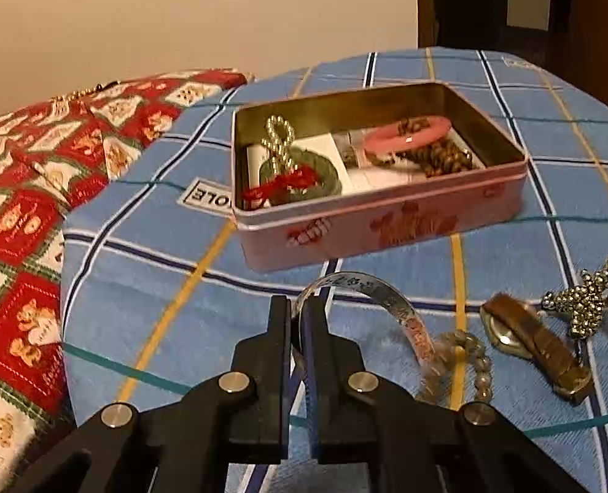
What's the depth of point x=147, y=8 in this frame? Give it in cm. 120.2 cm
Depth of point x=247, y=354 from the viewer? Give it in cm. 9.4 cm
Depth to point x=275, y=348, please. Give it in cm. 9.4 cm
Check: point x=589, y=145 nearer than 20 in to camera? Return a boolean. True
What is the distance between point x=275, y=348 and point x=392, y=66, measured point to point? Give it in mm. 448 mm
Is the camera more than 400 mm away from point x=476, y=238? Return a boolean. False
